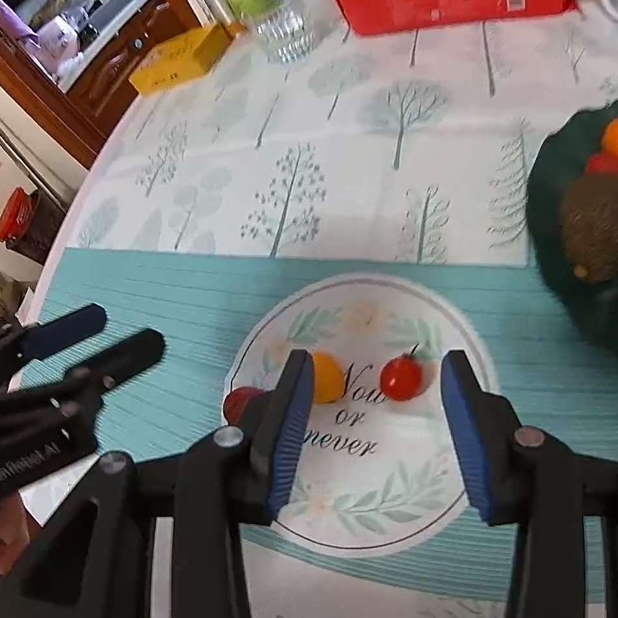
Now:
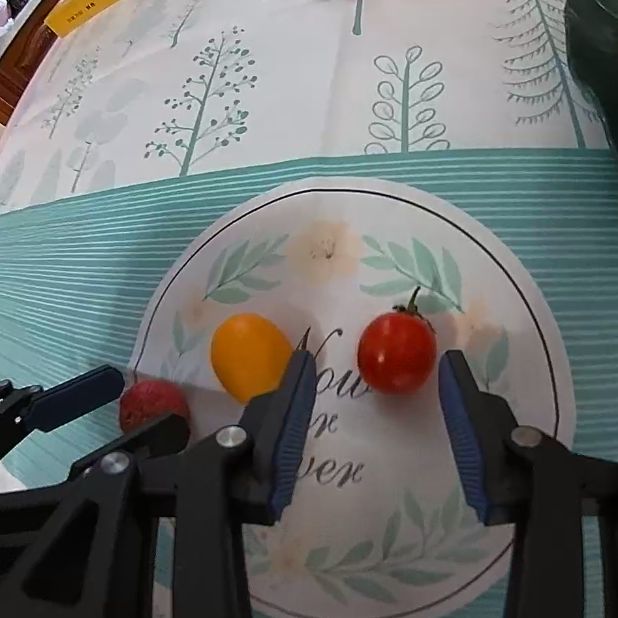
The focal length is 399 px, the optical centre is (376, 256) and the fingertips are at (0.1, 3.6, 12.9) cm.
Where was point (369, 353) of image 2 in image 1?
[386, 379]
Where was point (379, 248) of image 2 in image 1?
[397, 321]
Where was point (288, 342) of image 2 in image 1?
[340, 371]
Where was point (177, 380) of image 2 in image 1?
[264, 388]
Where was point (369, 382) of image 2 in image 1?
[385, 395]
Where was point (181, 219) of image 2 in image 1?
[270, 286]
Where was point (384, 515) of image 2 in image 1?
[385, 475]
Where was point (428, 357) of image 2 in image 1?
[419, 383]
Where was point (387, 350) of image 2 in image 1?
[396, 378]
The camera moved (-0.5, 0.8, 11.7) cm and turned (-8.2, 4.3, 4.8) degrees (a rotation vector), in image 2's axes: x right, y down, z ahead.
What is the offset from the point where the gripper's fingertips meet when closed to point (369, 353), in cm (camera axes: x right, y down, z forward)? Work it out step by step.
Match in image 1: (386, 379)
Lens distortion: too large to triangulate
Depth ≈ 13.0 cm
Right of the camera = (x - centre x) * depth / focal length = (369 - 376) * 13.0 / 399 = -0.2 cm
Down from the camera = (y - centre y) * depth / focal length = (353 - 256) * 13.0 / 399 = 3.2 cm
From the fingertips = (right, down, depth) - fingertips = (-0.2, 3.2, 13.0) - (0.1, 3.6, 12.9) = (-0.3, -0.4, 0.1) cm
Between the fingers? yes
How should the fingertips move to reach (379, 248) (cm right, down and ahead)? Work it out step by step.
Match in image 1: (397, 321)
Lens distortion: too large to triangulate
Depth ≈ 16.3 cm
Right of the camera = (x - centre x) * depth / focal length = (379 - 376) * 16.3 / 399 = 0.1 cm
Down from the camera = (y - centre y) * depth / focal length = (248 - 256) * 16.3 / 399 = -0.3 cm
From the fingertips = (right, down, depth) - fingertips = (0.1, -0.3, 16.3) - (0.1, 3.6, 12.9) = (0.0, -3.9, 3.4) cm
Between the fingers? no
